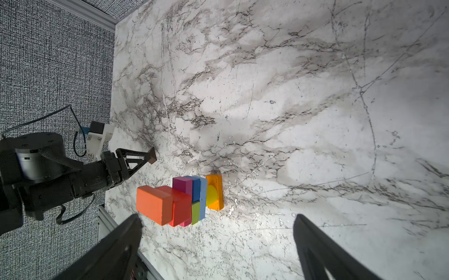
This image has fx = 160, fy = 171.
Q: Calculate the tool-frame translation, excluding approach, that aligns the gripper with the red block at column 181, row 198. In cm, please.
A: left by 4.5, then down by 7.3
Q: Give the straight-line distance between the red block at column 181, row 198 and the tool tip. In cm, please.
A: 12.0
